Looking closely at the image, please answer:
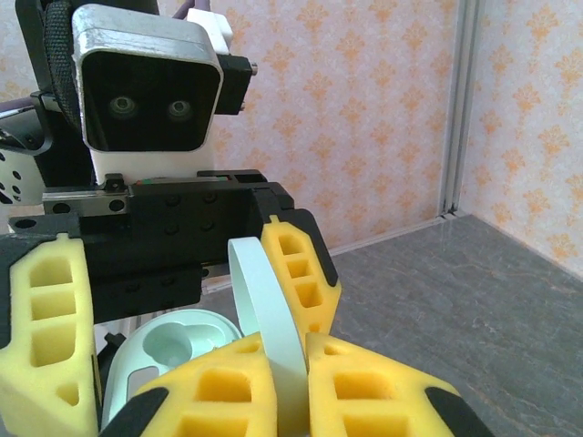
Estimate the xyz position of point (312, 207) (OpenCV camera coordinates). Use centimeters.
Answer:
(4.0, -1.9, 81.7)

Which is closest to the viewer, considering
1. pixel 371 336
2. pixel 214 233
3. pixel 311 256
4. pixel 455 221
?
pixel 311 256

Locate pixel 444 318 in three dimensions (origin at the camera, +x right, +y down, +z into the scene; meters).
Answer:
(0.250, 0.173, 0.596)

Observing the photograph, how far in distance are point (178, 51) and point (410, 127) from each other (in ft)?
2.526

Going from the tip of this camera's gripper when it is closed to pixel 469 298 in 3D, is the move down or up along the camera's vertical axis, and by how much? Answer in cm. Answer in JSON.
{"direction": "down", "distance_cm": 11.1}

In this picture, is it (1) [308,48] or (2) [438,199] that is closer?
(1) [308,48]

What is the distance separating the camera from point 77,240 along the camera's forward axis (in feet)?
0.390

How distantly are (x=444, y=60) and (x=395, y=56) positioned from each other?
0.120 meters

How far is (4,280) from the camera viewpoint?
10.2 cm

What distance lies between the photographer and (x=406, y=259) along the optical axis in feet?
2.439

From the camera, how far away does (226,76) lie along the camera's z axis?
132 millimetres

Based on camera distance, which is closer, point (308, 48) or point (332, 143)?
point (308, 48)

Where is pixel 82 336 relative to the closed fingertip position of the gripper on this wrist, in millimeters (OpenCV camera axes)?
(-61, -1, 6)

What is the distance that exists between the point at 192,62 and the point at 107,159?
6.6 cm

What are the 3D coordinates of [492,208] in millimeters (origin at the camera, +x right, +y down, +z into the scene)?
(450, -15, 808)

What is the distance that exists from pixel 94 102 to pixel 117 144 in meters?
0.018

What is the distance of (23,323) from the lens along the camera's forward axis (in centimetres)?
9.6

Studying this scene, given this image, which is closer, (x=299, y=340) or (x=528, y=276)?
(x=299, y=340)

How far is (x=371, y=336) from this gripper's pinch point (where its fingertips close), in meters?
0.530

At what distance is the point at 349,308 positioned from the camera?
0.642 metres

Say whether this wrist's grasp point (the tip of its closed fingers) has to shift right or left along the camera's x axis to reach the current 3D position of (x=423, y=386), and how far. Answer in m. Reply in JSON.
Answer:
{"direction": "right", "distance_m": 0.023}

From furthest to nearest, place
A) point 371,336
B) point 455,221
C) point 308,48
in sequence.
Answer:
point 455,221 > point 308,48 > point 371,336

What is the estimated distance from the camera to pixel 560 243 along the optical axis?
26.17 inches

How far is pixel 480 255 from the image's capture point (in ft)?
2.377

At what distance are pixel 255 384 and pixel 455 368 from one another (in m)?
0.545

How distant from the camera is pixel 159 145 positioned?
0.130 meters

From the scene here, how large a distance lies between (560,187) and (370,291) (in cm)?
39.3
